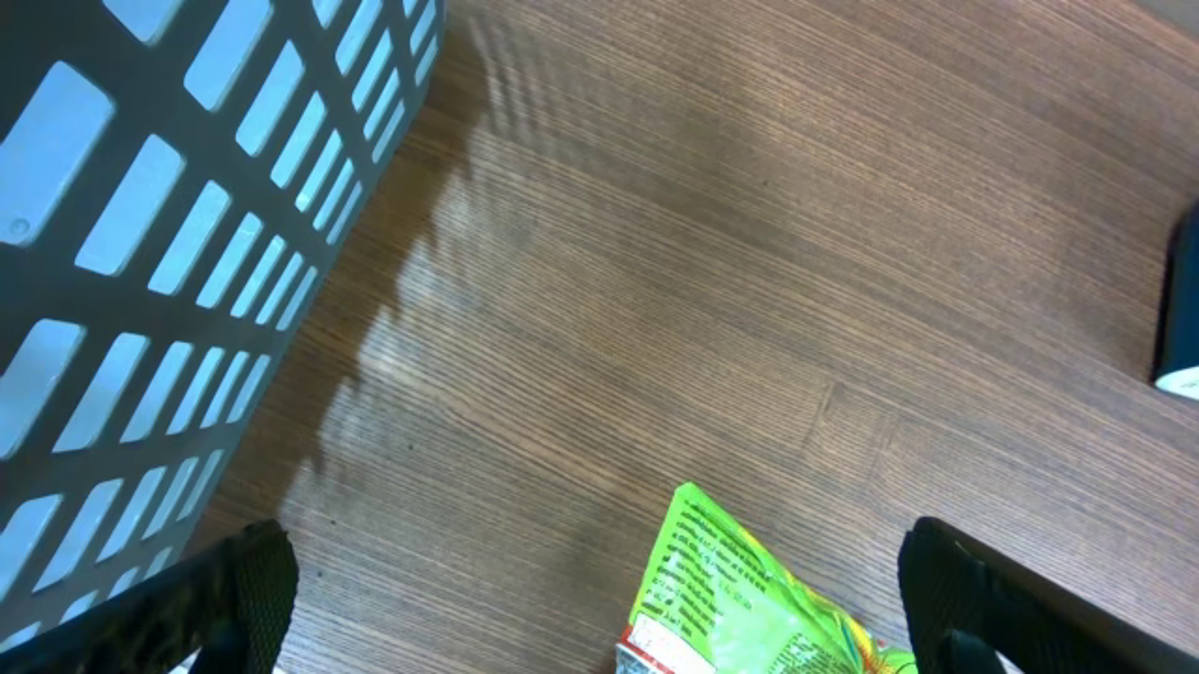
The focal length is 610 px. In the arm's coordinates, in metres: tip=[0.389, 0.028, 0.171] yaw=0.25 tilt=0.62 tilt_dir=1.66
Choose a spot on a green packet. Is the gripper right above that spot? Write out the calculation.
Green packet: at (725, 616)
Going straight down, the gripper lands at: (551, 476)
Gap right in the picture ≈ 0.072 m
Gap up in the picture ≈ -0.056 m
Picture right, in the arm's axes = (cos(yaw), sin(yaw)) = (cos(0.25), sin(0.25)) = (0.969, 0.247)
Picture up, in the arm's axes = (-sin(yaw), cos(yaw)) = (-0.247, 0.969)
Move = gap right × picture right + gap up × picture up = 0.072 × (0.969, 0.247) + (-0.056) × (-0.247, 0.969) = (0.084, -0.036) m
Goal = tip + move = (0.389, 0.028) + (0.084, -0.036) = (0.473, -0.008) m
Length of the move = √(0.084² + (-0.036)²) = 0.091 m
Lined up (within 0.02 m)? 0.091 ≥ 0.02, so no
